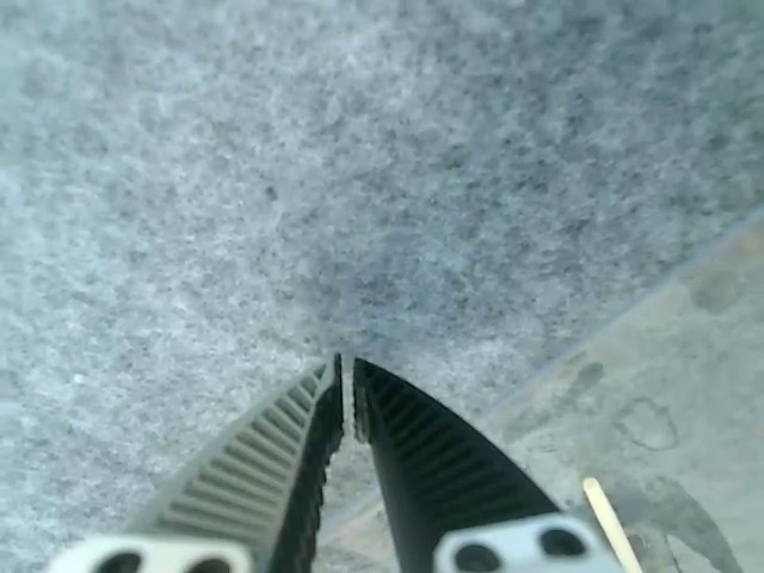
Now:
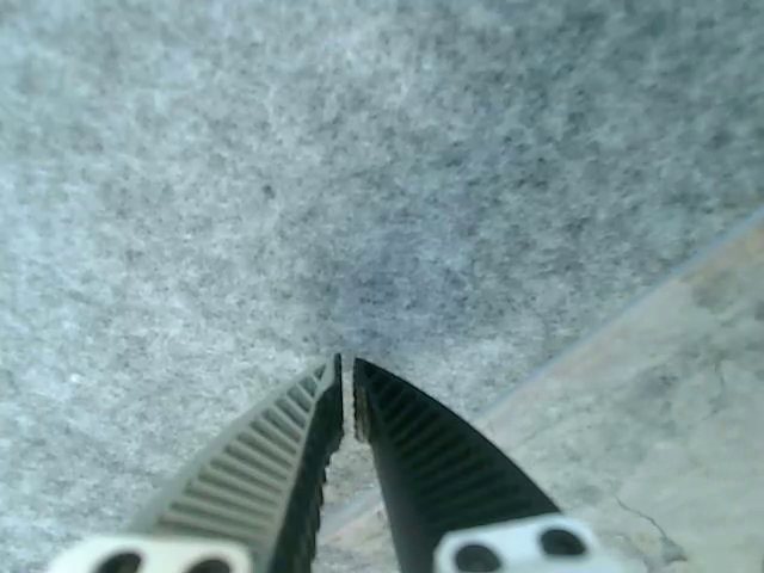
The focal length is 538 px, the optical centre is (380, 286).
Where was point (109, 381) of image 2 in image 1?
[112, 381]
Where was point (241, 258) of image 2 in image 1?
[244, 259]
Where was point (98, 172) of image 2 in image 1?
[102, 174]
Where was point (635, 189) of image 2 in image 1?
[634, 191]
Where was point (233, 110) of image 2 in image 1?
[236, 113]
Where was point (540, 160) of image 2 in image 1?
[539, 163]
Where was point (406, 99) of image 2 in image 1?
[407, 102]
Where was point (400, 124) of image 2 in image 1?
[401, 127]
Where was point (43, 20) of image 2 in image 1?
[49, 25]
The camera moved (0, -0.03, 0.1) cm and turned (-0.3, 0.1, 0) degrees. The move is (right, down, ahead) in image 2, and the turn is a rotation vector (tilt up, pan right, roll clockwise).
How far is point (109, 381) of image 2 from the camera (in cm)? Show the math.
Same point in image 1: (112, 381)
Lens distortion: small
Corrected for the turn = (112, 381) rotated by (0.3, -0.1, 0) degrees = (111, 378)
Disparity in y = 378 - 381 = -3 px, too small to triangulate
Depth by eye ≈ 12.2 cm
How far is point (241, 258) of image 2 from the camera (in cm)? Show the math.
Same point in image 1: (244, 259)
Lens distortion: small
Corrected for the turn = (244, 259) rotated by (0.3, -0.1, 0) degrees = (243, 256)
Disparity in x = 243 - 241 = 2 px, too small to triangulate
Depth by eye ≈ 10.6 cm
